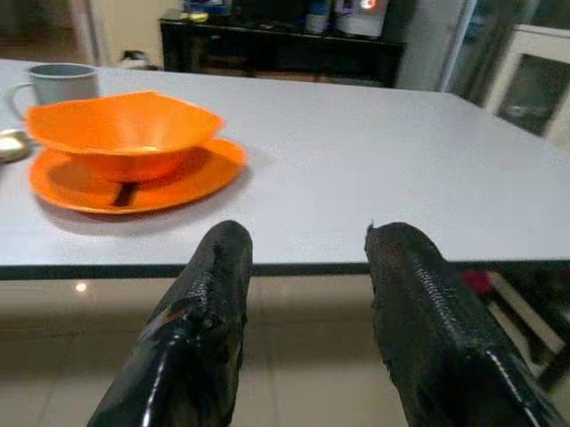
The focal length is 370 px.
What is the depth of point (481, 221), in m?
0.402
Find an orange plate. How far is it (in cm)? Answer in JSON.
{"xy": [62, 181], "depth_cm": 37.2}
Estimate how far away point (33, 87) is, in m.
0.454
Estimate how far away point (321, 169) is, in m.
0.473
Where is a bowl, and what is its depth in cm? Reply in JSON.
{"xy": [135, 137], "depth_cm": 45.1}
